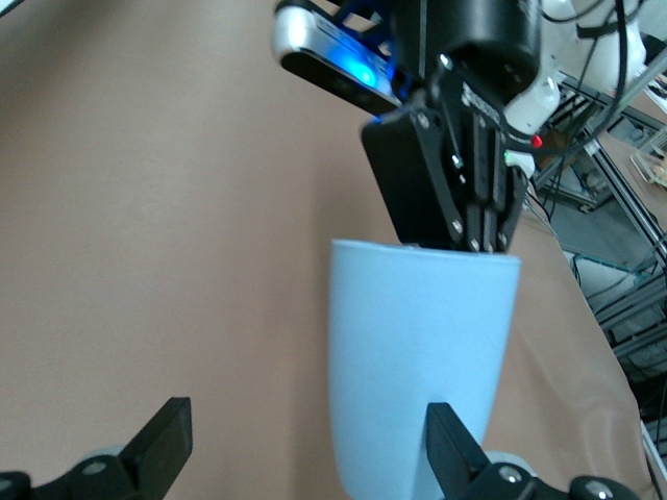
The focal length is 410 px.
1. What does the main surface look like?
A smooth tan or brown covering
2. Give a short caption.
Robot arm gripping a light blue cup
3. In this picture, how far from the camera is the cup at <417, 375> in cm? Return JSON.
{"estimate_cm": 14.6}
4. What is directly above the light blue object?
A black robot gripper
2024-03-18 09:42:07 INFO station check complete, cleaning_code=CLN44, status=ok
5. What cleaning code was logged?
The logged cleaning code is CLN44.
